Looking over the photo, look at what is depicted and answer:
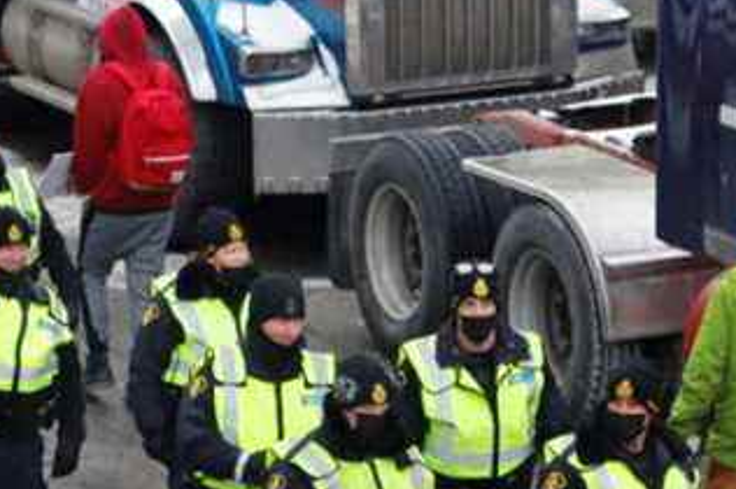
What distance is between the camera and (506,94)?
54.1 ft

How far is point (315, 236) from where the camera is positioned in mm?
16989

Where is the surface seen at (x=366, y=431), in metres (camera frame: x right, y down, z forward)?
(0.00, 0.48, 9.26)

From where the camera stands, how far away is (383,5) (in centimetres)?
1602

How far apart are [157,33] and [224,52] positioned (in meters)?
0.48

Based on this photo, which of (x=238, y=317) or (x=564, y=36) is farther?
(x=564, y=36)

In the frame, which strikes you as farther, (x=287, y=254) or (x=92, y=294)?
(x=287, y=254)

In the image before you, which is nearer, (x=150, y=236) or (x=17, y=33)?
(x=150, y=236)

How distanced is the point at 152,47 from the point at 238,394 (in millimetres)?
6401

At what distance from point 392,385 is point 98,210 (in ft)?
15.4

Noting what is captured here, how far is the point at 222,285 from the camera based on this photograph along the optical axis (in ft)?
35.1

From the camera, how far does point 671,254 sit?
13243mm

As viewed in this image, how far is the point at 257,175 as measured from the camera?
16.0m

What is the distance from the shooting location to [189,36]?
1623 centimetres

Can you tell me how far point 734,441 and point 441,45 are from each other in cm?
531

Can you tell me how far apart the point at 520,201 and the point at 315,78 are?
2.42 metres

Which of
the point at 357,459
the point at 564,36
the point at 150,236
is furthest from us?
the point at 564,36

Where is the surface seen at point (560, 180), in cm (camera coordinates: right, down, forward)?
(73, -24, 1382)

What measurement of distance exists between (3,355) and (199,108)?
17.8 feet

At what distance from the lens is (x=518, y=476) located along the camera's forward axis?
1018 centimetres

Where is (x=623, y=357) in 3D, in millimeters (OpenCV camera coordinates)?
(796, 353, 11375)

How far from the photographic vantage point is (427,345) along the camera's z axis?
10286 millimetres

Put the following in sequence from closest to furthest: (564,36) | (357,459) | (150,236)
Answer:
(357,459), (150,236), (564,36)
